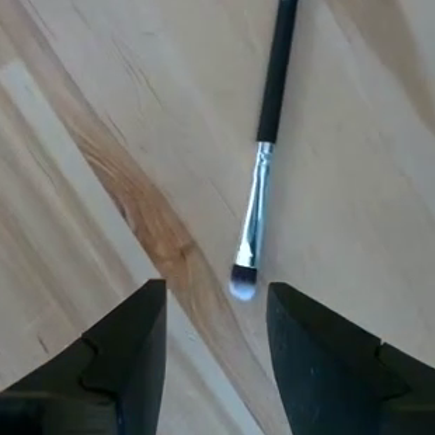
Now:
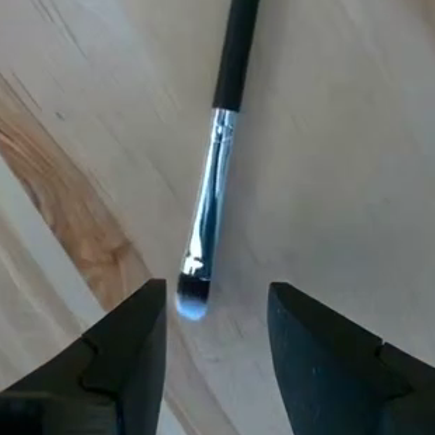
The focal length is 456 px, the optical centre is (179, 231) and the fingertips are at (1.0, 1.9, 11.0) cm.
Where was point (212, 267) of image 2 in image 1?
[258, 259]
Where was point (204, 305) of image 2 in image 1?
[252, 288]
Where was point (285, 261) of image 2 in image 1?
[312, 259]
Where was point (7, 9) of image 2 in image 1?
[104, 71]
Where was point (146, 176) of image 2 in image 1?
[207, 192]
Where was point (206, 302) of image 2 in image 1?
[255, 286]
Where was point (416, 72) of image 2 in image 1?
[399, 118]
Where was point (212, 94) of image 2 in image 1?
[256, 132]
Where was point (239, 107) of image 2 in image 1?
[275, 141]
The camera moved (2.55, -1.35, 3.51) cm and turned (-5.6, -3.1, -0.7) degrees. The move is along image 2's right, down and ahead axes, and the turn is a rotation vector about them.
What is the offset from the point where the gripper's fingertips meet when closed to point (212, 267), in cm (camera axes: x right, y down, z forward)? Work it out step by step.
In image 1: (258, 259)
Lens distortion: small
With the camera's turn undone = (258, 259) rotated by (5.6, 3.1, 0.7) degrees = (283, 216)
Parallax in x = 283 − 212 = 71 px
Pixels from centre = 283 − 179 = 104 px
Depth = (focal length × move right − pixels from centre × move ahead) ÷ parallax = (456 × 2.55 − 104 × 3.51) ÷ 71 = (1162.8 − 365.04) ÷ 71 = 797.76 ÷ 71 = 11.2 cm
Right of the camera = (x − centre x) × depth ÷ focal length = (212 − 179) × 11.2 ÷ 456 = 0.8 cm
Down from the camera = (y − centre y) × depth ÷ focal length = (267 − 231) × 11.2 ÷ 456 = 0.9 cm
From the fingertips = (right, down, depth) − fingertips = (0.8, 0.9, 11.2) − (1.0, 1.9, 11.0) = (-0.2, -1.0, 0.2) cm
Would the fingertips close on that exact spot? maybe
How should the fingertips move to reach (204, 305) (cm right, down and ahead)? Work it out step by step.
In image 1: (252, 288)
Lens distortion: small
With the camera's turn undone = (252, 288) rotated by (5.6, 3.1, 0.7) degrees = (276, 245)
Parallax in x = 276 − 204 = 72 px
Pixels from centre = 276 − 179 = 97 px
Depth = (focal length × move right − pixels from centre × move ahead) ÷ parallax = (456 × 2.55 − 97 × 3.51) ÷ 72 = (1162.8 − 340.47) ÷ 72 = 822.33 ÷ 72 = 11.4 cm
Right of the camera = (x − centre x) × depth ÷ focal length = (204 − 179) × 11.4 ÷ 456 = 0.6 cm
Down from the camera = (y − centre y) × depth ÷ focal length = (305 − 231) × 11.4 ÷ 456 = 1.9 cm
From the fingertips = (right, down, depth) − fingertips = (0.6, 1.9, 11.4) − (1.0, 1.9, 11.0) = (-0.4, 0.0, 0.4) cm
Would the fingertips close on that exact spot? yes
